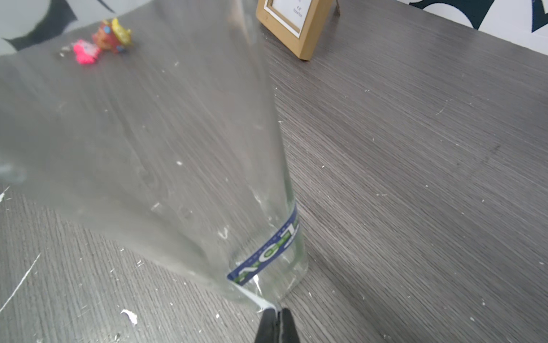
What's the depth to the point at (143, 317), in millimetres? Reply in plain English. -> From the lens, the point at (143, 317) is about 178mm away.
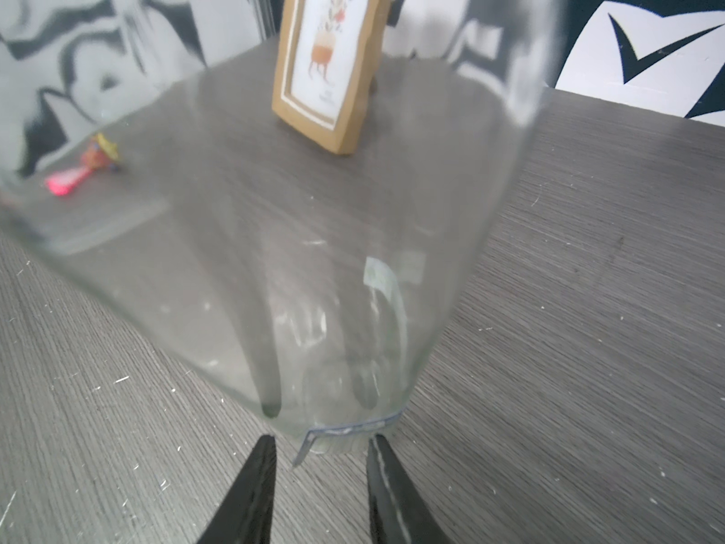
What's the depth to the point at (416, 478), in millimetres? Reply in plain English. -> From the lens, the point at (416, 478) is about 161mm away.
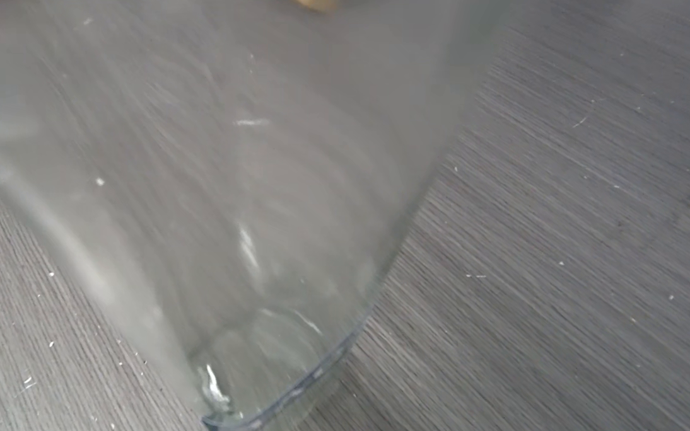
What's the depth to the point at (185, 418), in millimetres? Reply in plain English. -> From the lens, the point at (185, 418) is about 166mm away.
